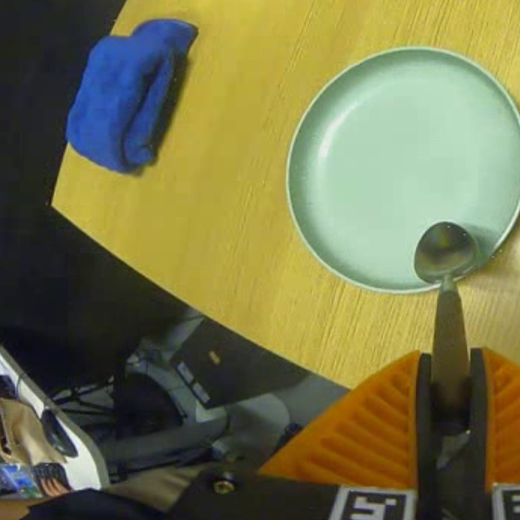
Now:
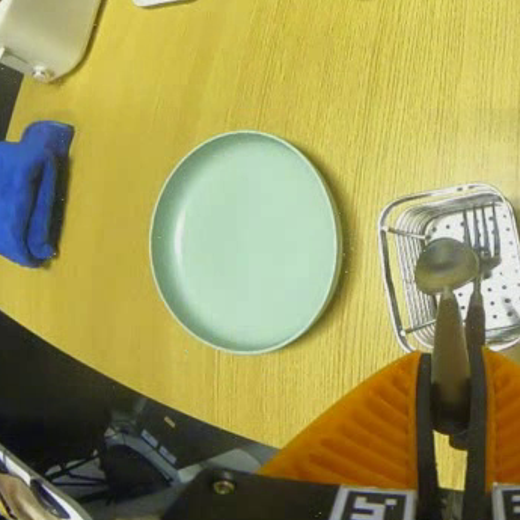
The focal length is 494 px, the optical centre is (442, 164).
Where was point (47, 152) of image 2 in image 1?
[166, 50]
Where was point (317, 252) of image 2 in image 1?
[493, 185]
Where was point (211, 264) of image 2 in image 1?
[360, 185]
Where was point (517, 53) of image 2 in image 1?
out of view
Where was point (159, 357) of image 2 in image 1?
[262, 286]
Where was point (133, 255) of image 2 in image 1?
[253, 170]
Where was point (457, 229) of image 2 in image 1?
out of view
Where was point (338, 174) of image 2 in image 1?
out of view
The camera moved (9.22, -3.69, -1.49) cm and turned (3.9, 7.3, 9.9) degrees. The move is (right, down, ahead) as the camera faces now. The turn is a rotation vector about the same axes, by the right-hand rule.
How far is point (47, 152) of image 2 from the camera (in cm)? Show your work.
Same point in image 1: (166, 50)
Lens distortion: too large to triangulate
Depth ≈ 45.9 cm
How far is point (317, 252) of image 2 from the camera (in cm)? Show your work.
Same point in image 1: (493, 185)
Lens distortion: too large to triangulate
Depth ≈ 37.6 cm
